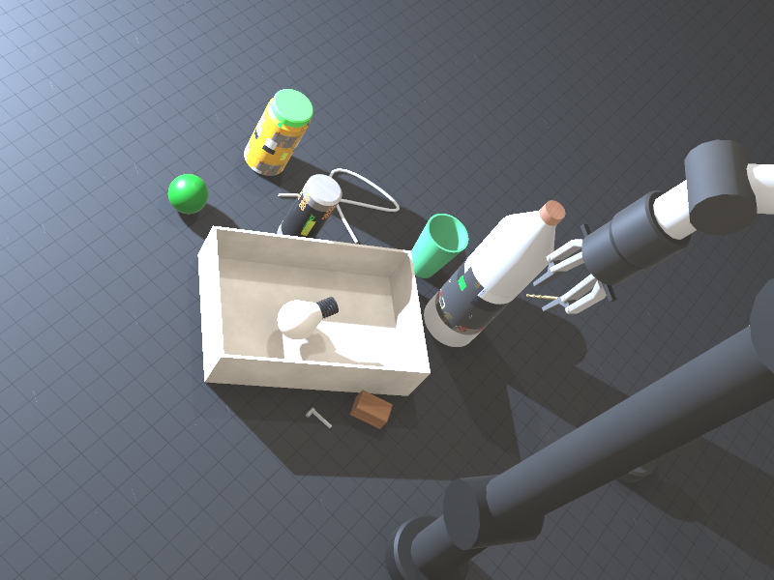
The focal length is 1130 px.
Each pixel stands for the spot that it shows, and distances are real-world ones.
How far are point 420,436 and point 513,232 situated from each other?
1.050 feet

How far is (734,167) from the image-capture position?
1171 millimetres

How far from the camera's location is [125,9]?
5.810 feet

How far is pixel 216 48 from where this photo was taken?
5.930 ft

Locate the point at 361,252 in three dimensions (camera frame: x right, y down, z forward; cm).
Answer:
(-3.7, -5.4, 163.9)

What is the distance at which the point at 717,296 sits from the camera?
6.564 ft

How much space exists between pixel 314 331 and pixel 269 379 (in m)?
0.124

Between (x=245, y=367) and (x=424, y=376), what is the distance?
0.255m

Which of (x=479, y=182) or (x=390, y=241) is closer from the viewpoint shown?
(x=390, y=241)

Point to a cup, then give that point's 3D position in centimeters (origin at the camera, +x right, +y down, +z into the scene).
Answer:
[440, 236], at (8.2, -8.2, 173.3)

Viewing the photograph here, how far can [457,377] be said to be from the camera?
167.4cm

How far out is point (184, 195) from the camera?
157.8 cm

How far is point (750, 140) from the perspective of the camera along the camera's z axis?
2277 millimetres

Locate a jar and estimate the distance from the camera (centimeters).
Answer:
(279,132), 163.0 centimeters

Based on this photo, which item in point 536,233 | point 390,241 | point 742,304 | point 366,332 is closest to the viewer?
point 536,233

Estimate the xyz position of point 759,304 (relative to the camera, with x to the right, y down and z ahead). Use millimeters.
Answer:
(301, 12, 910)

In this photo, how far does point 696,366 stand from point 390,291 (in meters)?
0.752

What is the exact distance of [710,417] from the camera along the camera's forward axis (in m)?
0.999

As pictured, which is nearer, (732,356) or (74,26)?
(732,356)
